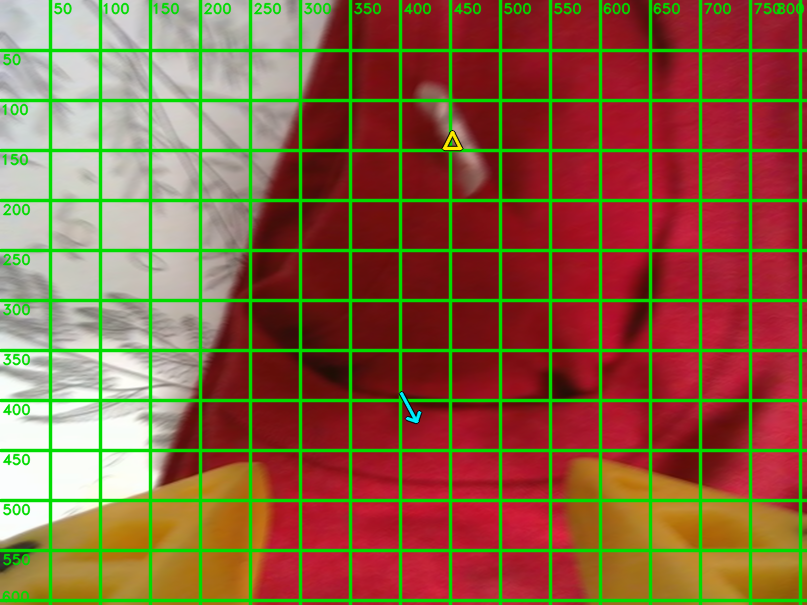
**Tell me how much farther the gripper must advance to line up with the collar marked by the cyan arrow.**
0.028 m

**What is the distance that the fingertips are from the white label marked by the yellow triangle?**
0.073 m

